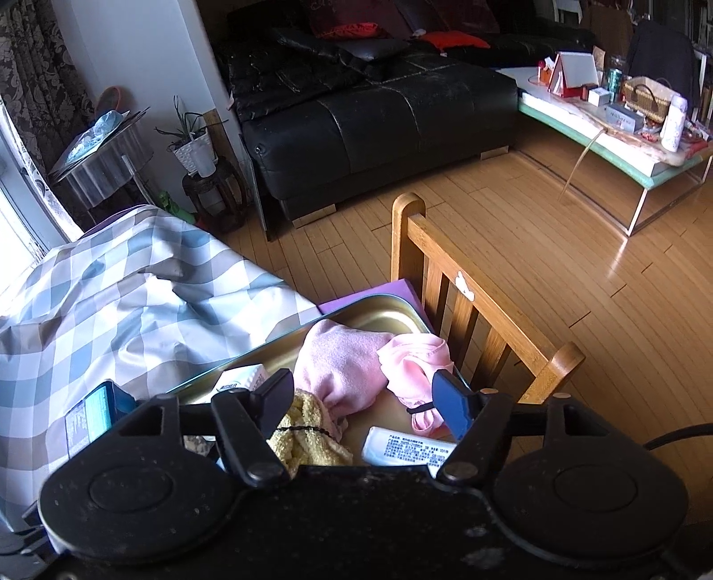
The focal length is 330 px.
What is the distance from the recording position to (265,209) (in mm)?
1017

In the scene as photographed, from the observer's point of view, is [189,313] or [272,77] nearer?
[189,313]

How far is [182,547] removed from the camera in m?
0.033

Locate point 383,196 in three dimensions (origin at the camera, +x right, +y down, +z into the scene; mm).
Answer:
(64, -344, 1143)

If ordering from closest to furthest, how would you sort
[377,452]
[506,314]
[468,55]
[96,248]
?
1. [377,452]
2. [506,314]
3. [96,248]
4. [468,55]

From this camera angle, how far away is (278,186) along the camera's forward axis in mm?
935

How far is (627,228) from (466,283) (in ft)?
3.313

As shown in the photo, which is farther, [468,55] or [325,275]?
[468,55]

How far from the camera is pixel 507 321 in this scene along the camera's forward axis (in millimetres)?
236

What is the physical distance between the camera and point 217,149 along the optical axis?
3.424 feet

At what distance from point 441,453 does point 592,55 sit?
146.1cm

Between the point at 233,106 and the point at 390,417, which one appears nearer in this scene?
the point at 390,417

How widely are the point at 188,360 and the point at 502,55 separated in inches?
81.42

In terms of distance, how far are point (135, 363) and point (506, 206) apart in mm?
1091

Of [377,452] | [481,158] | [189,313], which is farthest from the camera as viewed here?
[481,158]

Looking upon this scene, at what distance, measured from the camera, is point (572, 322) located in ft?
2.344

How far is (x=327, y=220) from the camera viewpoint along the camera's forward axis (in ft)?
3.643

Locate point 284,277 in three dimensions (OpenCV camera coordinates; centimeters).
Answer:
(-23.9, -5.0, 97.7)

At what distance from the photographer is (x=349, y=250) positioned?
100.0 centimetres

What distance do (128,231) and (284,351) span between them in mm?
544

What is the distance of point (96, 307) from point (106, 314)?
49 millimetres

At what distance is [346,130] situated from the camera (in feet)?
2.929

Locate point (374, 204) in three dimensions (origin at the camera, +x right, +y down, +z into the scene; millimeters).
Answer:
(33, -310, 1125)
